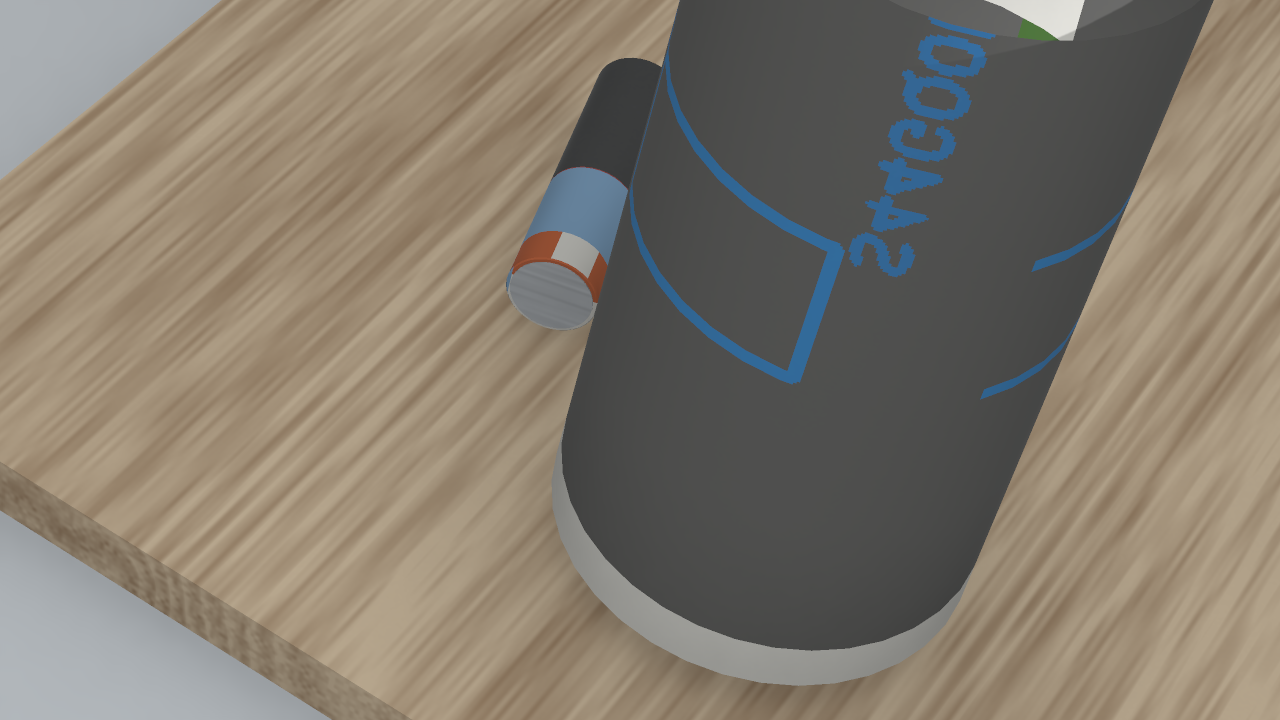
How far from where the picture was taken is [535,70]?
0.541 meters

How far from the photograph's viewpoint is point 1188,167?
0.557 m

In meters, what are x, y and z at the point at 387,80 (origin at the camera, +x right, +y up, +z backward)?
(-0.040, 0.045, -0.533)

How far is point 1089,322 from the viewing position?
0.527 meters

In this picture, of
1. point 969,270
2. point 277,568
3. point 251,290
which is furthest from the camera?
point 251,290

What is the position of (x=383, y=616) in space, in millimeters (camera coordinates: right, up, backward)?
(-35, -35, -458)

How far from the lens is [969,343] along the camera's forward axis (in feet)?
1.343

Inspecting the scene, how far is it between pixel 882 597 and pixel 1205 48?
0.172m

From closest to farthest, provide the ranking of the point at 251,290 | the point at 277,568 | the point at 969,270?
the point at 969,270, the point at 277,568, the point at 251,290

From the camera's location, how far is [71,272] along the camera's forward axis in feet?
1.610

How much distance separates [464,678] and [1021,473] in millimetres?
97

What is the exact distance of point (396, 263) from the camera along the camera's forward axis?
505 millimetres

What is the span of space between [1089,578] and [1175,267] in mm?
72

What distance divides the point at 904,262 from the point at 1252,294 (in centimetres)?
15.7

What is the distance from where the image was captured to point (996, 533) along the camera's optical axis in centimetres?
49.2

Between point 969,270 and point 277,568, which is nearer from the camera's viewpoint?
point 969,270

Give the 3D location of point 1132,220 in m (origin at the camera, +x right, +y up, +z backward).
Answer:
(0.080, 0.023, -0.545)

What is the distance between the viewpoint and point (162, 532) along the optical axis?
0.461 m

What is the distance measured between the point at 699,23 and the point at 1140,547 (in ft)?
0.444

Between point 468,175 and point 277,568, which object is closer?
point 277,568

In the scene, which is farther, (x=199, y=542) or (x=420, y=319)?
(x=420, y=319)

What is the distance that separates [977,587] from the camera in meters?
0.484

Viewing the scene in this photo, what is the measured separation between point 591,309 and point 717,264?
88 mm
